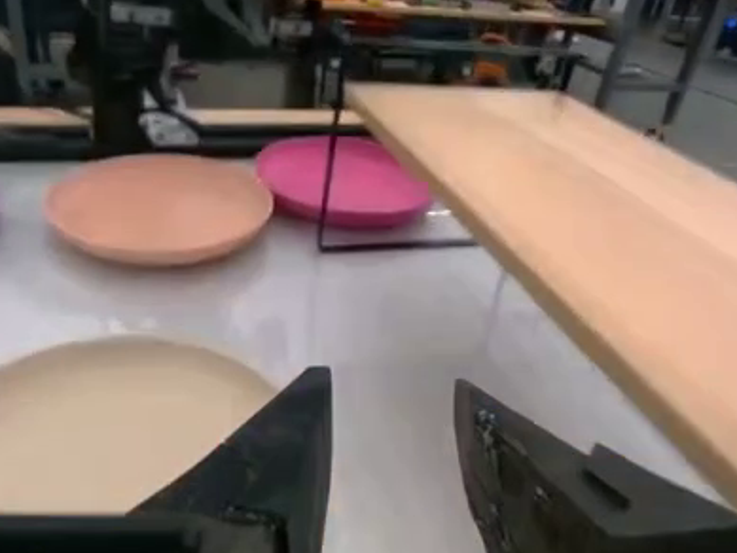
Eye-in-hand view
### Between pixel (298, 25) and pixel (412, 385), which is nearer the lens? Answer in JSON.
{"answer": "pixel (412, 385)"}

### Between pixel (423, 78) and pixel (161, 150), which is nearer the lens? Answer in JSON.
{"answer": "pixel (161, 150)"}

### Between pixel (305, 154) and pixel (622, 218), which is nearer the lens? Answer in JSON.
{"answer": "pixel (622, 218)"}

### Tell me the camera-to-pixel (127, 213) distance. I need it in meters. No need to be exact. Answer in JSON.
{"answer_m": 0.53}

